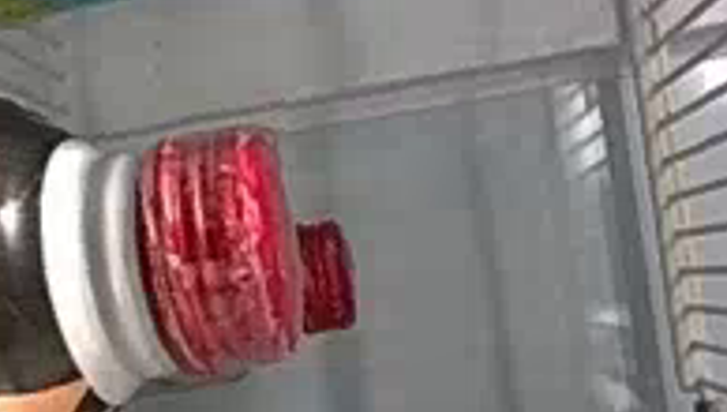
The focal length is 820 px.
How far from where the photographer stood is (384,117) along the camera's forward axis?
1.419ft

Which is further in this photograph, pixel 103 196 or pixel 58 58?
pixel 58 58

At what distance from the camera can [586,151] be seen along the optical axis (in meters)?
0.43

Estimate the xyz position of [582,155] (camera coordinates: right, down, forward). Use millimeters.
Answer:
(106, -24, 427)

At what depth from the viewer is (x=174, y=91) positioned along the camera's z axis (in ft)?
1.39

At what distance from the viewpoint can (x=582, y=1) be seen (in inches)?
16.30

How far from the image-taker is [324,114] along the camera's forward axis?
0.43m

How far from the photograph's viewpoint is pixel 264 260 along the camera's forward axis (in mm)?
116

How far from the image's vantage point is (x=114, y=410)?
0.413 feet

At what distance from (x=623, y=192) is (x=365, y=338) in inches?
5.76

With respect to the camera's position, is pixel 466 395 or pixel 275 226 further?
pixel 466 395

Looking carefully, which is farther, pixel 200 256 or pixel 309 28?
pixel 309 28

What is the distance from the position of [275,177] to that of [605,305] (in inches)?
12.94

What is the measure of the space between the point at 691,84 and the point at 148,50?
0.26 metres

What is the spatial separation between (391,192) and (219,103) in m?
0.10

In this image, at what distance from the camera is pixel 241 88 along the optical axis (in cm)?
42.1

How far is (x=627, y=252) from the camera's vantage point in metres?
0.42

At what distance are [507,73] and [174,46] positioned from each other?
0.17m

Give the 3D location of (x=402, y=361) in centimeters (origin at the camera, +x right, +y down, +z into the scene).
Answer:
(1.9, 8.1, 42.2)

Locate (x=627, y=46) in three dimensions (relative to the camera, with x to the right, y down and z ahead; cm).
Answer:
(12.1, -7.3, 41.2)

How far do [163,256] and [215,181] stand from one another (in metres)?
0.01
